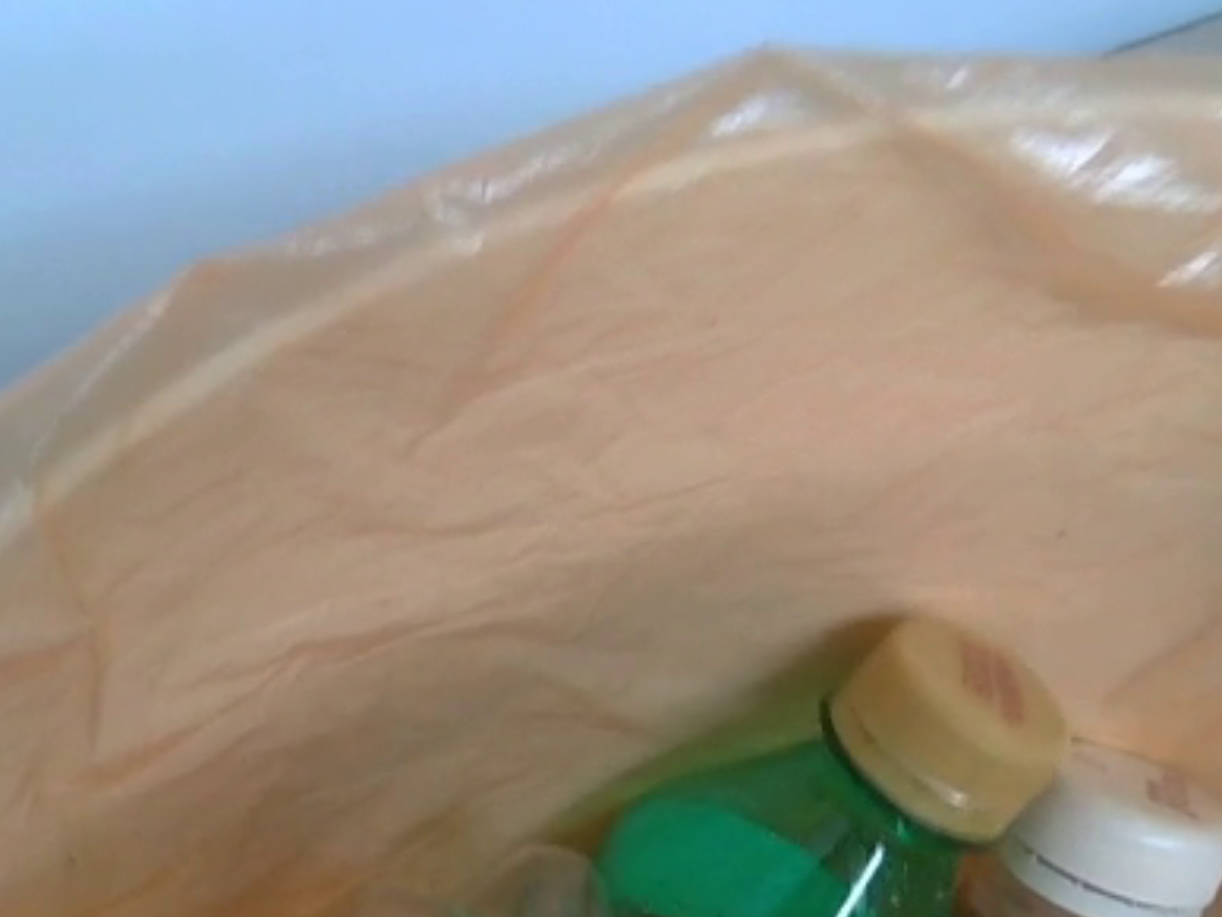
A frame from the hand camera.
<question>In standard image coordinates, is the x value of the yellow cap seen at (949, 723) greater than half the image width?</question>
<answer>Yes</answer>
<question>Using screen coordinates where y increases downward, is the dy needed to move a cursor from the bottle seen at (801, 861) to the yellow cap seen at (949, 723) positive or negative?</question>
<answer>Negative</answer>
